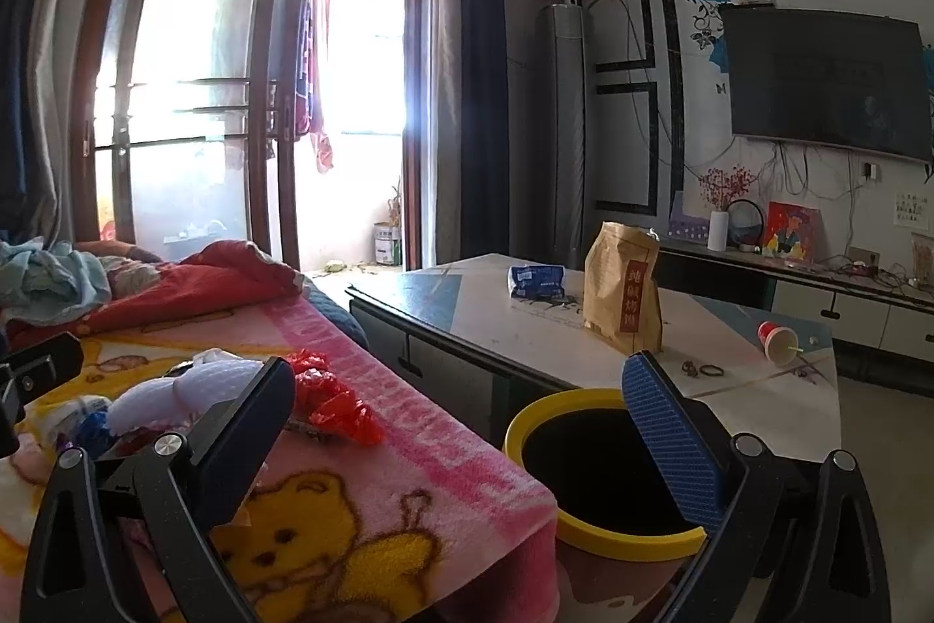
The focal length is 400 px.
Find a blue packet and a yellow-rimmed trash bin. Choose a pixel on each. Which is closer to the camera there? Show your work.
Blue packet: pixel (536, 282), depth ~ 110.8 cm
Yellow-rimmed trash bin: pixel (604, 497), depth ~ 44.2 cm
Depths: 44.2 < 110.8
Answer: yellow-rimmed trash bin
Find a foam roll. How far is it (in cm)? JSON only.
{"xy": [194, 389], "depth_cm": 22.0}
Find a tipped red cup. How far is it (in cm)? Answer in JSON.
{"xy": [781, 344], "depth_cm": 60.3}
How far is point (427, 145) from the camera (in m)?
1.995
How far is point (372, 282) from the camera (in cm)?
126.9
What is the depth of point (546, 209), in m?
2.321
